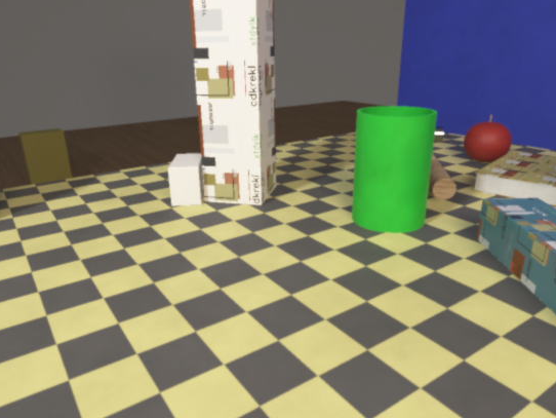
<question>Where along the depth axis is the spot at pixel (532, 380), counting from the camera?</question>
<answer>23.0 centimetres</answer>
<question>How far into the scene is the spot at pixel (142, 256), counting from the camera?</question>
<answer>37.1 centimetres</answer>
<question>Is the block at pixel (186, 180) at a shallower depth than the mug at pixel (392, 167)? Answer yes or no.</question>
<answer>No</answer>
<question>Find out if the spot at pixel (524, 273) is farther than 20 centimetres from the camera
Answer yes or no.</question>
<answer>Yes</answer>
<question>When you look at this photo, can you tell me which of the two, the spot at pixel (555, 396) or the spot at pixel (523, 193), is positioned farther away from the camera that took it?</question>
<answer>The spot at pixel (523, 193)</answer>
